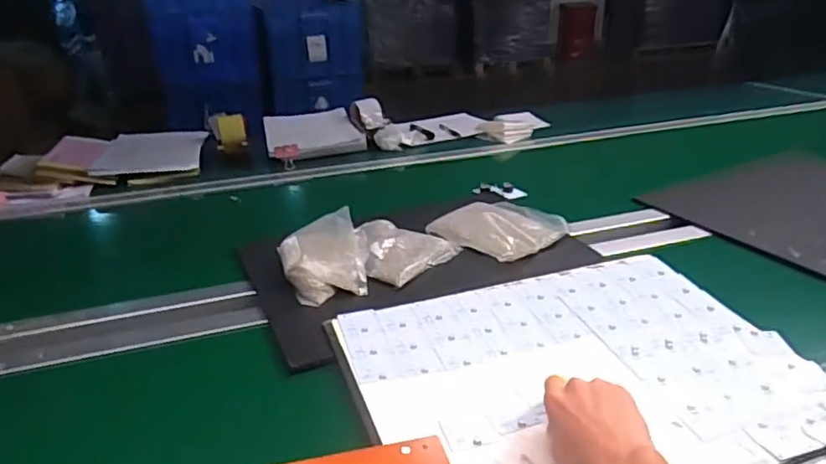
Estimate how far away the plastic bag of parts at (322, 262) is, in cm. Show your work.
Opposite edges: (325, 214), (363, 296)
Physical span ~ 12.9 cm
Span in the image = sqrt((363 - 325)**2 + (296 - 214)**2) = 90 px
Focal length ~ 610 px
Depth = focal length * physical span / span in the image = 610 * 12.9 / 90 = 87.4 cm
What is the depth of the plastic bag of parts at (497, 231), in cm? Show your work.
Opposite edges: (425, 227), (569, 232)
Physical span ~ 23.1 cm
Span in the image = sqrt((569 - 425)**2 + (232 - 227)**2) = 144 px
Depth = focal length * physical span / span in the image = 610 * 23.1 / 144 = 97.9 cm
